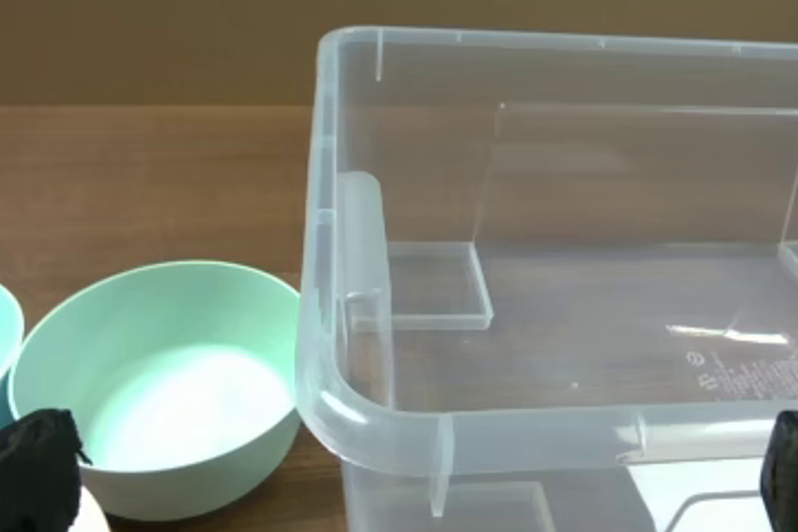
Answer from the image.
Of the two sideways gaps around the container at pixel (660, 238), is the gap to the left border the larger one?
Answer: yes
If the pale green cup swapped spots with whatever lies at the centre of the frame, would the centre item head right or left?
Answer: left
